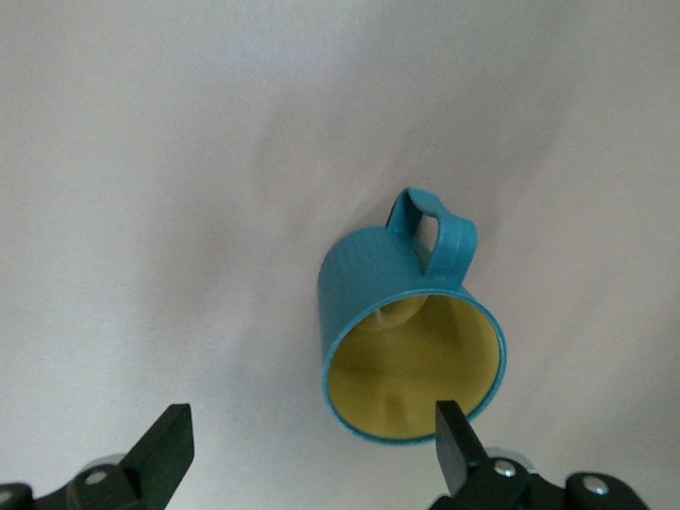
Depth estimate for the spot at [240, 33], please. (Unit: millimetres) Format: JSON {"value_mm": 204}
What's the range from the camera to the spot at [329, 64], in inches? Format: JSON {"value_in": 8.4}
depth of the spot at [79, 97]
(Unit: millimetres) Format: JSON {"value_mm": 206}
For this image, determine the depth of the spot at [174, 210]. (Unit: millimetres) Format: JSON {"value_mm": 231}
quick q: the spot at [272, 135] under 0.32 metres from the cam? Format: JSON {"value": true}
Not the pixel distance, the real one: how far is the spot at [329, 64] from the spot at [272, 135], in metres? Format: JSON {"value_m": 0.048}
